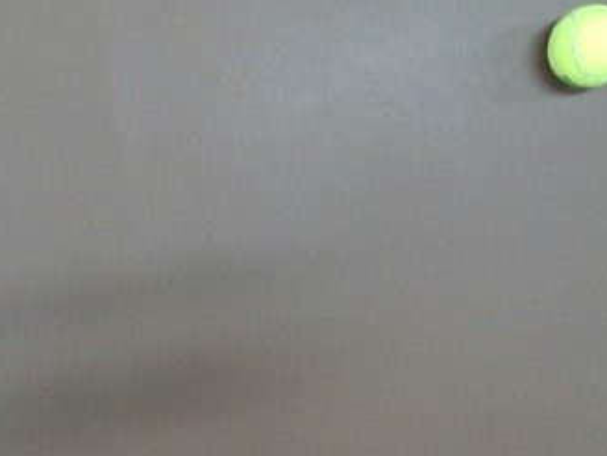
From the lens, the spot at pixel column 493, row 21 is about 25.1 inches away.
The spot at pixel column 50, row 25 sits 24.4 inches from the camera.
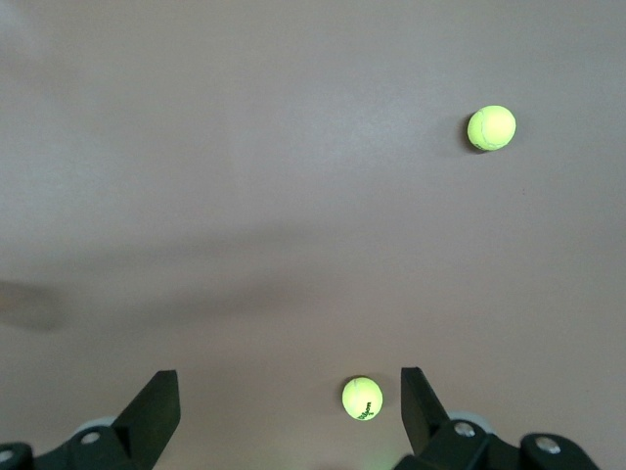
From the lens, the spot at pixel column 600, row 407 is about 27.4 inches away.
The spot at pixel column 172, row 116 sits 23.5 inches from the camera.
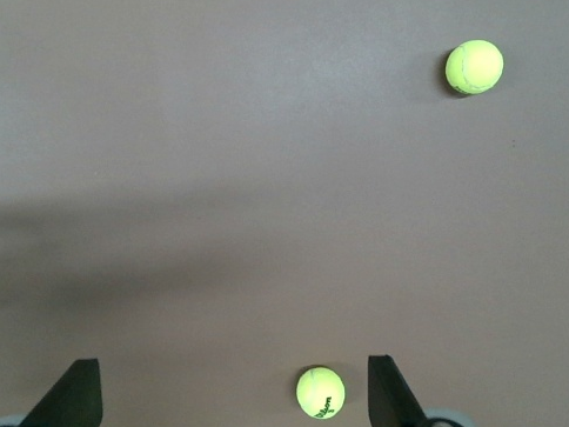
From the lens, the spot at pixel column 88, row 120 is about 23.6 inches away.
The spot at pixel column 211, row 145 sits 24.2 inches from the camera.
